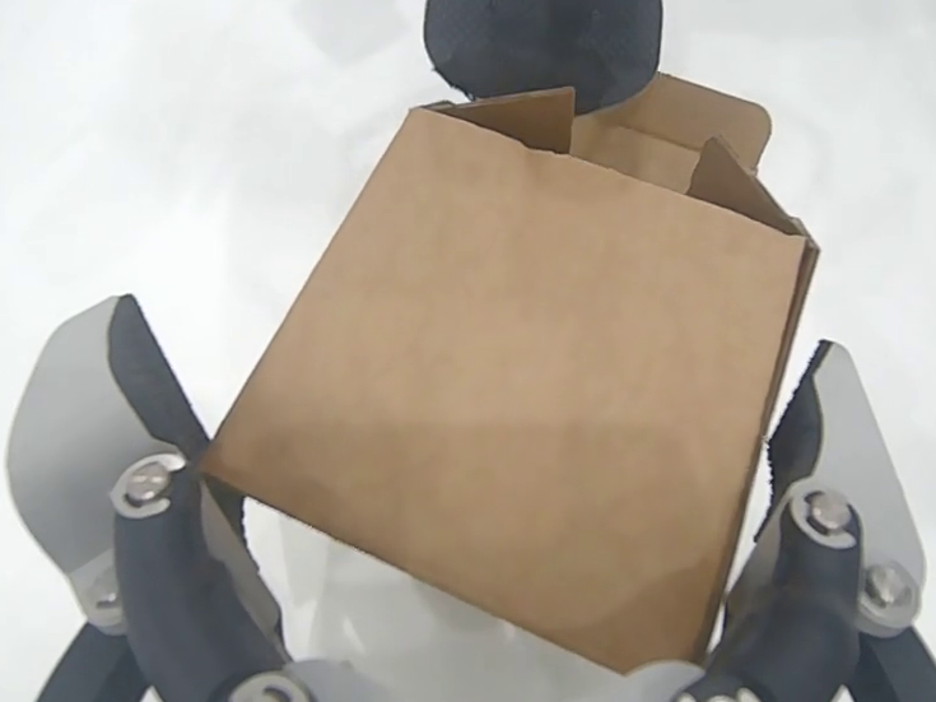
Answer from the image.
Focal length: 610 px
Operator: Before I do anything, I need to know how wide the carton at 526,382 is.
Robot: ~0.080 m
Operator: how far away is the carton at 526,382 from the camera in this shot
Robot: ~0.097 m
